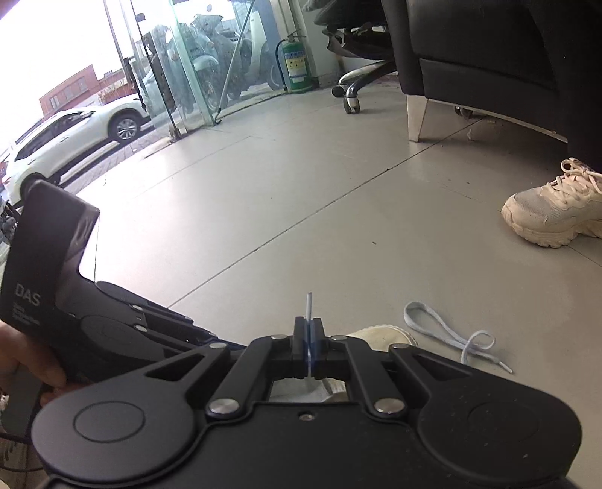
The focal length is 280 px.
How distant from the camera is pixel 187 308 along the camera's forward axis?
0.34 meters

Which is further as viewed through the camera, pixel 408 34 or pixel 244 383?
pixel 408 34

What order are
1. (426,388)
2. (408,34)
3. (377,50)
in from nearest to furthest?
(426,388), (408,34), (377,50)

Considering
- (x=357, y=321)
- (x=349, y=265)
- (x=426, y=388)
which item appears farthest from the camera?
(x=349, y=265)

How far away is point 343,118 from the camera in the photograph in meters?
0.86

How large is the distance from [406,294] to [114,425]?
0.29 m

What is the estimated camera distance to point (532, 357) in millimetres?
189

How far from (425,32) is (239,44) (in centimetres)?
161.3

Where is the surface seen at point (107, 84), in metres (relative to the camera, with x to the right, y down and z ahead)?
(-1.551, -1.343, 1.450)

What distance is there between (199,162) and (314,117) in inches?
17.55

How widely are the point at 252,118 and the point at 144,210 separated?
0.77m

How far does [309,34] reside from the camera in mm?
1377

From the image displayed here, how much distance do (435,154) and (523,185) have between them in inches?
8.18

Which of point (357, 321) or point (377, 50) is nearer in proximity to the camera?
point (357, 321)

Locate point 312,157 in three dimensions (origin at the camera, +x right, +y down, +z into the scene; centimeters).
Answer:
(1.7, -23.2, 63.0)

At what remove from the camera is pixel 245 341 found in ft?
0.94

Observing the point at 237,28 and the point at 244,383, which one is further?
the point at 237,28

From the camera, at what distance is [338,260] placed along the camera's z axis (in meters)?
0.35

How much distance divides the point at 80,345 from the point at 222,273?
11.35 inches

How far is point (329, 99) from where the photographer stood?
3.925 feet

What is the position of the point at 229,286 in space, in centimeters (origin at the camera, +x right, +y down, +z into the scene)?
(-10.1, 4.0, 36.0)

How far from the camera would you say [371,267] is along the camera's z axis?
1.081ft

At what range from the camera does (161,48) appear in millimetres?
1115
